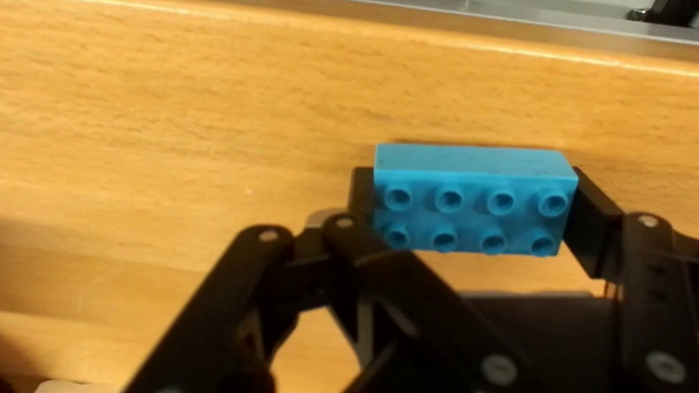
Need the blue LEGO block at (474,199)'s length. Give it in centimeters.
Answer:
It's 6.4 cm long.
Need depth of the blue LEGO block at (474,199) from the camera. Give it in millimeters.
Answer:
147 mm, roughly.
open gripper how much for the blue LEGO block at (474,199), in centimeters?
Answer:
Around 3.7 cm across.
